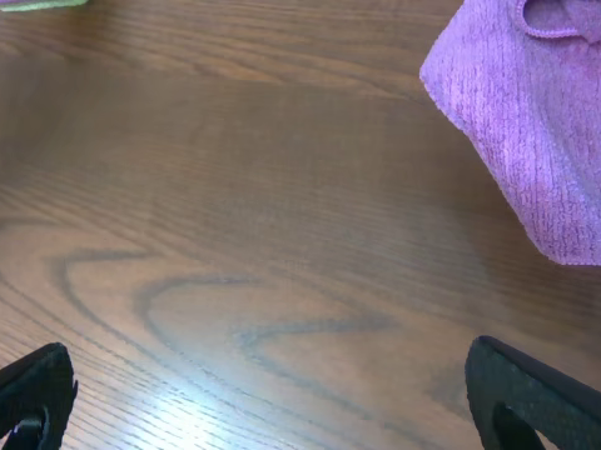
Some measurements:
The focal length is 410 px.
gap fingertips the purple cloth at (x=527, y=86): 255 millimetres
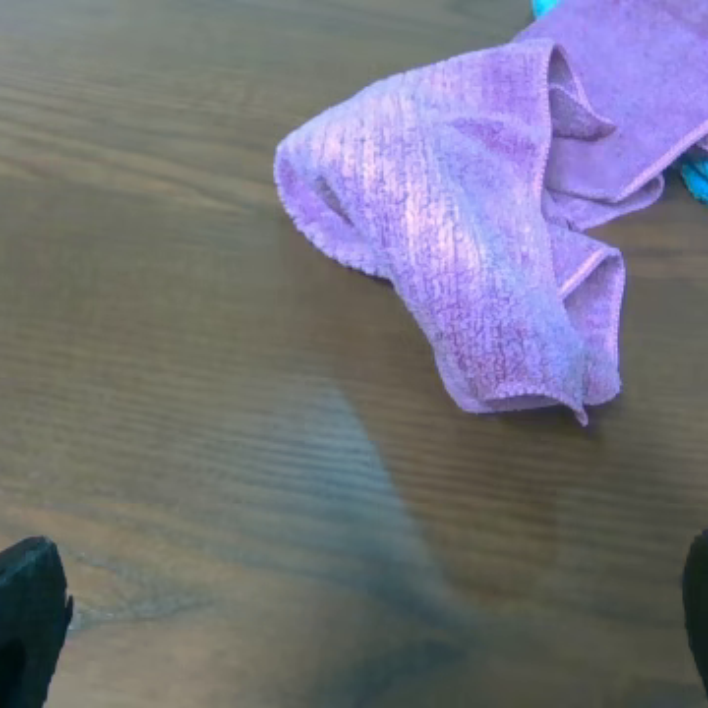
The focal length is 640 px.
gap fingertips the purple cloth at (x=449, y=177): 190 millimetres
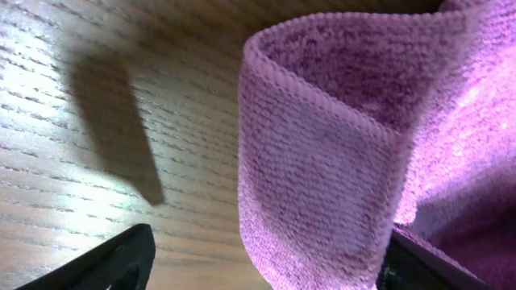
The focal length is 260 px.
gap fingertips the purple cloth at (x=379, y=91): 67 millimetres
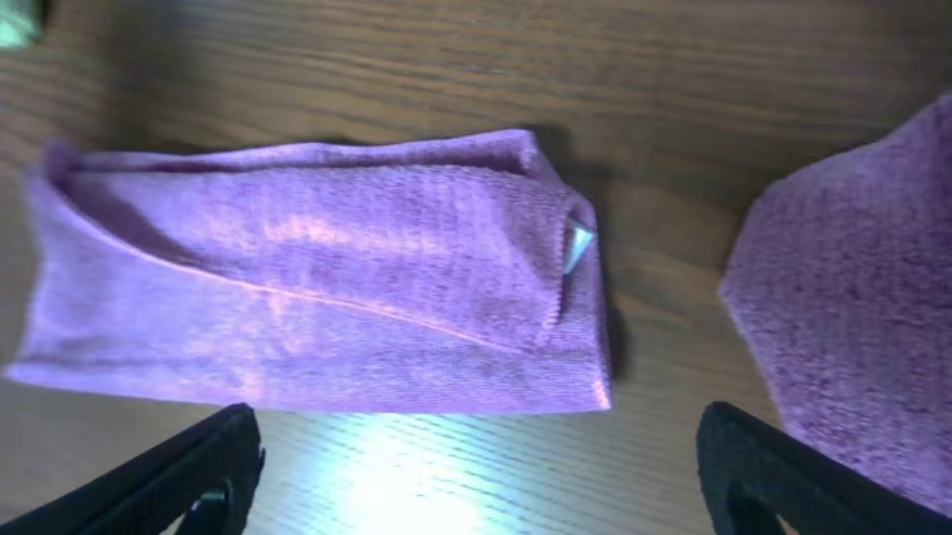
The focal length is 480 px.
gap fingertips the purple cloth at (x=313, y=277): 142 millimetres
